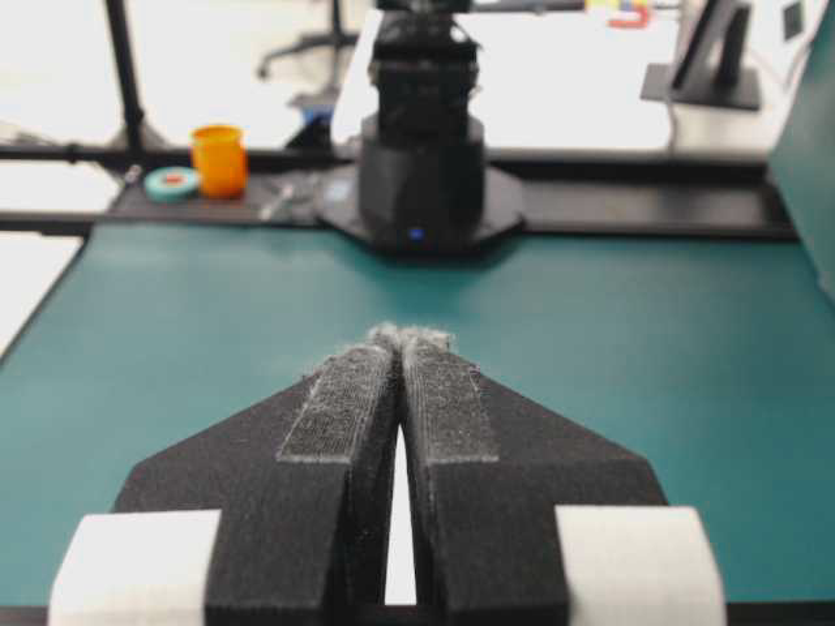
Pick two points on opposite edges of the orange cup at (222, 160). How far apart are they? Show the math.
Actual span ~ 5.2 cm
Opposite edges: (193, 163), (245, 159)
Apparent span = sqrt((245 - 193)**2 + (163 - 159)**2) = 52 px
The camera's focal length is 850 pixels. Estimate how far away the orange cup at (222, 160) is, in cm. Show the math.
Depth = focal length * actual span / apparent span = 850 * 5.2 / 52 = 85.0 cm
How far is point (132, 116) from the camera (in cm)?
93.4
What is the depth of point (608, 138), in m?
1.020
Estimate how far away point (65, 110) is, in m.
1.069
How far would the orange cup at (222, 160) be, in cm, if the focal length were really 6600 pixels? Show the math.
Depth = focal length * actual span / apparent span = 6600 * 5.2 / 52 = 660.0 cm
